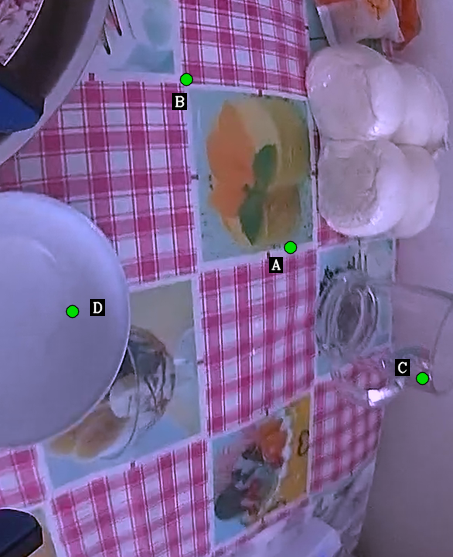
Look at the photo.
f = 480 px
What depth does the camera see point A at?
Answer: 361 mm
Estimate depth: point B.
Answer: 284 mm
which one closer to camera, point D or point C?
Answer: Point D
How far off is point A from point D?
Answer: 189 mm
